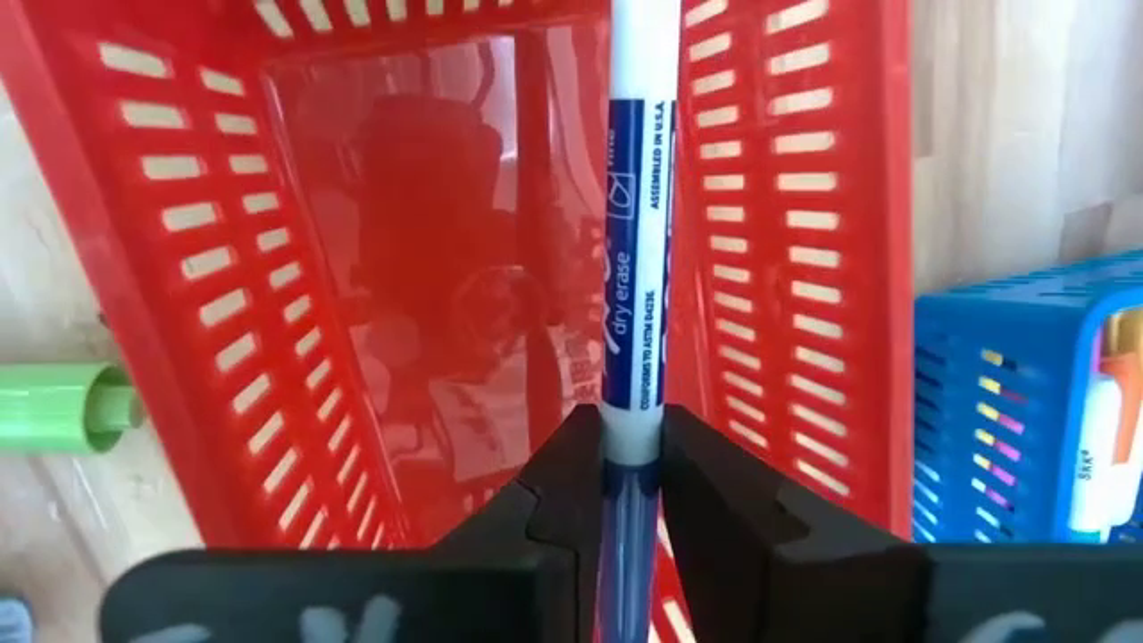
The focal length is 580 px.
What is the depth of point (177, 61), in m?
0.09
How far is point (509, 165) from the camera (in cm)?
13.1
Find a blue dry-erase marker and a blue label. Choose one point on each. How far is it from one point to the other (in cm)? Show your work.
Blue dry-erase marker: at (625, 613), depth ≈ 10.4 cm
Blue label: at (625, 115), depth ≈ 8.3 cm
Difference across the image ≈ 8.2 cm
Depth difference = 10.4 - 8.3 = 2.1 cm
Distance = √(difference across the image² + depth difference²) = √(8.2² + 2.1²) = 8.5 cm
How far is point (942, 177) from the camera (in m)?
0.16
